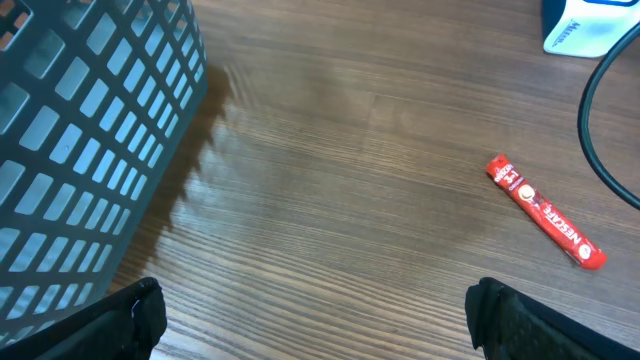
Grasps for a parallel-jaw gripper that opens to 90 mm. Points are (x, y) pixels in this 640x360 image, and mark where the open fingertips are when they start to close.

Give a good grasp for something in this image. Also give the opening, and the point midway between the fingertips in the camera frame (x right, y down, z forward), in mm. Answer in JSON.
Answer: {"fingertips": [[526, 226], [549, 197]], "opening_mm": 48, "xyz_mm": [244, 35, 363]}

